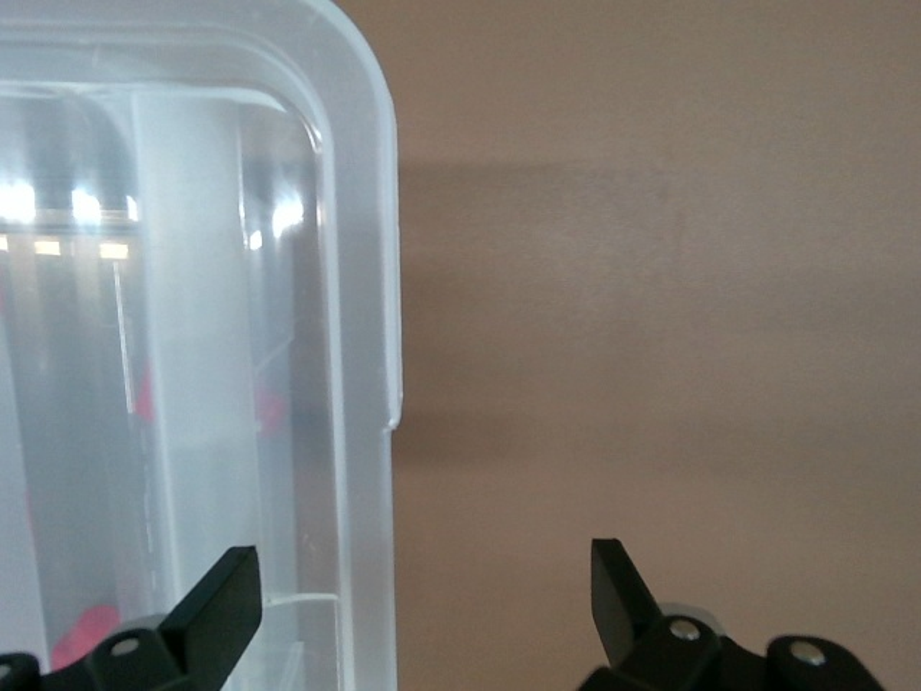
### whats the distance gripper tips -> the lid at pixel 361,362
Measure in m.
Approximately 0.158 metres.

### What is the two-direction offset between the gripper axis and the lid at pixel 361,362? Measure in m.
0.044 metres left, 0.035 metres up.

